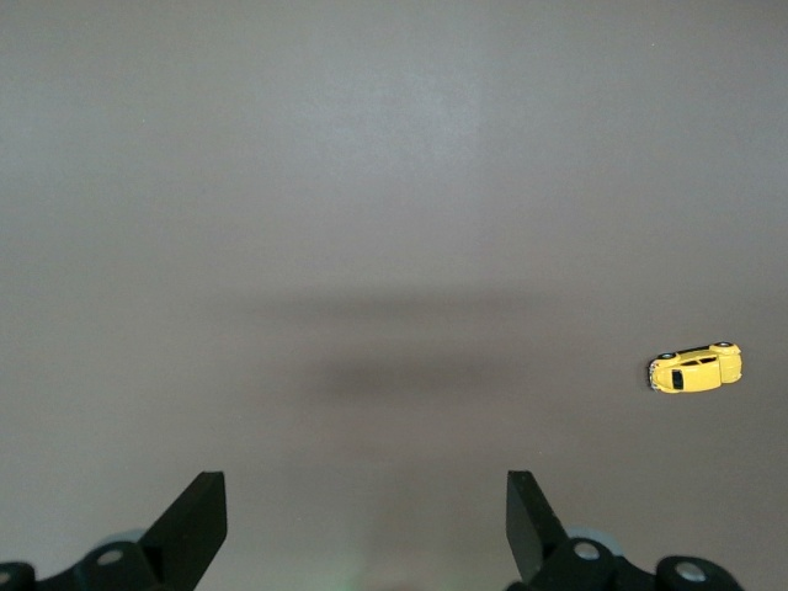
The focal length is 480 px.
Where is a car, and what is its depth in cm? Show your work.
Location: (702, 368)
Edges: (647, 379), (740, 360)
Apparent size = √((740 − 647)² + (379 − 360)²) = 95 px
True size ≈ 10.9 cm
Distance = focal length × true size ÷ apparent size = 480 × 10.9 ÷ 95 = 55.1 cm
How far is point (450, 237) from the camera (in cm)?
55.7
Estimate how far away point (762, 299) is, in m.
0.568
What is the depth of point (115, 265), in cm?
57.0
